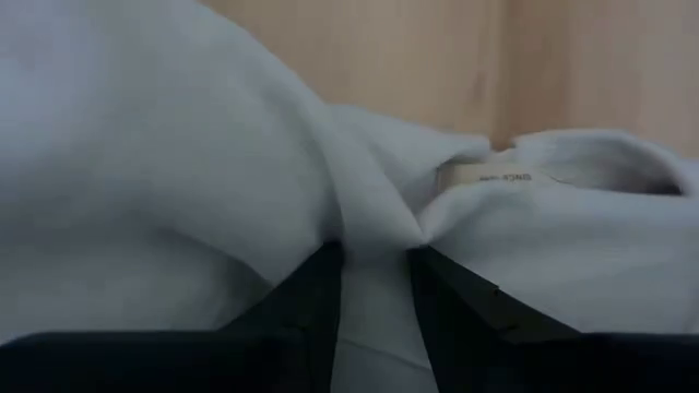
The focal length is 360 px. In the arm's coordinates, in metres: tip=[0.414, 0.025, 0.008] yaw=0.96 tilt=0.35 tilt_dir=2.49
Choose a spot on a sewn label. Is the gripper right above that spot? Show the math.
Sewn label: at (457, 174)
Going straight down, the gripper lands at: (384, 261)
Error right in the picture ≈ 0.020 m
Error up in the picture ≈ 0.027 m
Picture right, in the arm's axes = (cos(yaw), sin(yaw)) = (cos(0.96), sin(0.96)) = (0.574, 0.819)
Picture up, in the arm's axes = (-sin(yaw), cos(yaw)) = (-0.819, 0.574)
Move = error right × picture right + error up × picture up = 0.020 × (0.574, 0.819) + 0.027 × (-0.819, 0.574) = (-0.011, 0.032) m
New position = tip + move = (0.414, 0.025) + (-0.011, 0.032) = (0.403, 0.057) m
Distance to move = √((-0.011)² + 0.032²) = 0.034 m
Lined up (within 0.02 m)? 0.034 ≥ 0.02, so no
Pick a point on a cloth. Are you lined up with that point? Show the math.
Cloth: at (188, 170)
Going straight down, the gripper lands at: (384, 261)
Error right in the picture ≈ -0.054 m
Error up in the picture ≈ 0.027 m
Picture right, in the arm's axes = (cos(yaw), sin(yaw)) = (cos(0.96), sin(0.96)) = (0.574, 0.819)
Picture up, in the arm's axes = (-sin(yaw), cos(yaw)) = (-0.819, 0.574)
Move = error right × picture right + error up × picture up = -0.054 × (0.574, 0.819) + 0.027 × (-0.819, 0.574) = (-0.053, -0.029) m
New position = tip + move = (0.414, 0.025) + (-0.053, -0.029) = (0.361, -0.004) m
Distance to move = √((-0.053)² + (-0.029)²) = 0.060 m
Lined up (within 0.02 m)? 0.060 ≥ 0.02, so no
